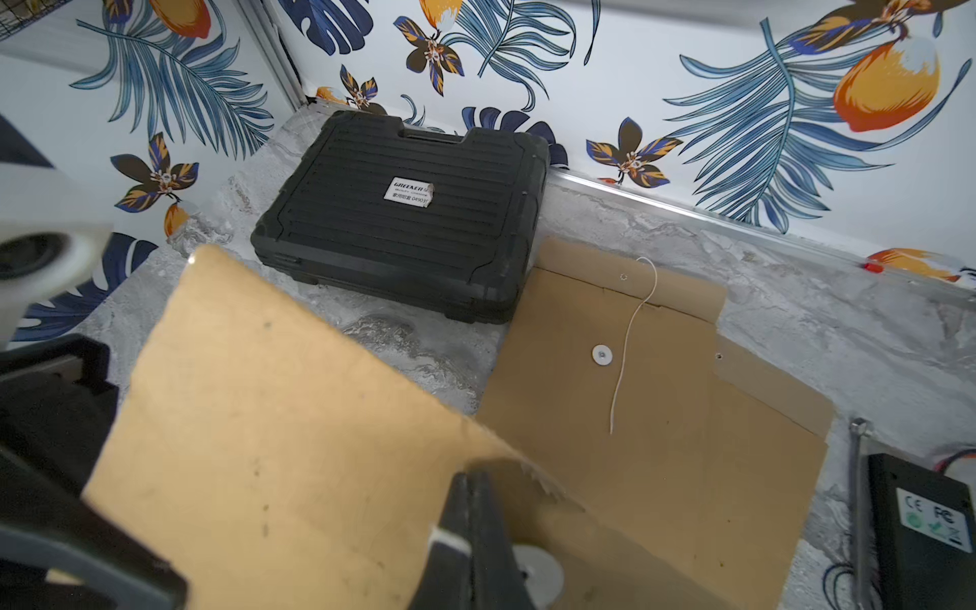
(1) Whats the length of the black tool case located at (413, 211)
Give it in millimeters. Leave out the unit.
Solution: 364
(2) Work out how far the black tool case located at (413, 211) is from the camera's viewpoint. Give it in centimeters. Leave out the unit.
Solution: 45.5
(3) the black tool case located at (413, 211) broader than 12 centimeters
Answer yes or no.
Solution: yes
